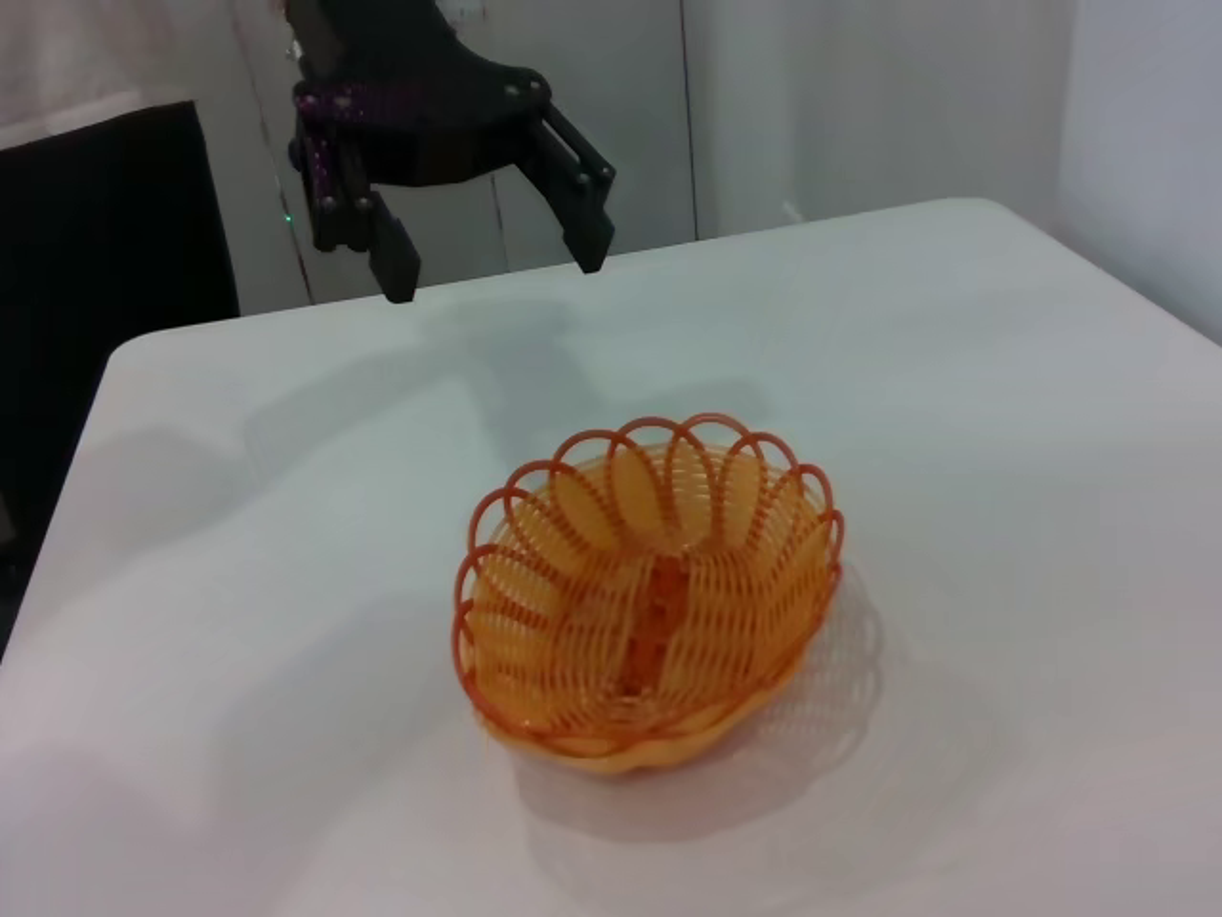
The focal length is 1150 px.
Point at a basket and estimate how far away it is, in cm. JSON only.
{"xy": [642, 600], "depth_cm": 48.1}
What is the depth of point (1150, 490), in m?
0.542
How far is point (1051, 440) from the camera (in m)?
0.583
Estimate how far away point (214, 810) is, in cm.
41.0
